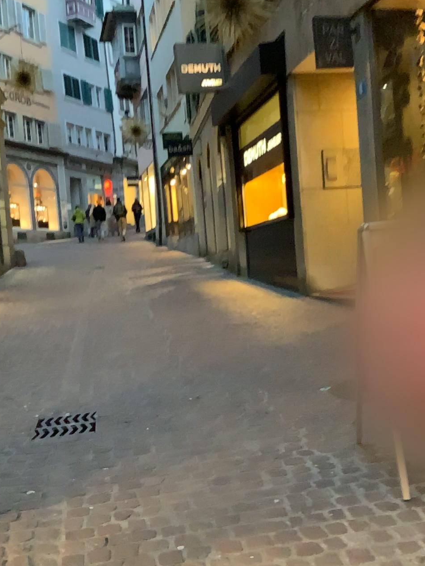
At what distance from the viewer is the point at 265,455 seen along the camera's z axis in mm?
3485

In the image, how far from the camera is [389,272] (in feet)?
10.0

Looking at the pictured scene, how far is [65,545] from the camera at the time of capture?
106 inches

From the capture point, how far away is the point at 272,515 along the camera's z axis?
9.23ft

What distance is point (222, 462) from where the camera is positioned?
344cm

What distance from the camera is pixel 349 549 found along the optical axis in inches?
98.3

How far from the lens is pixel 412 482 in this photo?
3017 millimetres

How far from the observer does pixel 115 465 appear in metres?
3.50

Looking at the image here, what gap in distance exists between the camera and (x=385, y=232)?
3.04 metres

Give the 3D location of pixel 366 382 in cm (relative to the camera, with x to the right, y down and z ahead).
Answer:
(100, 65, 459)
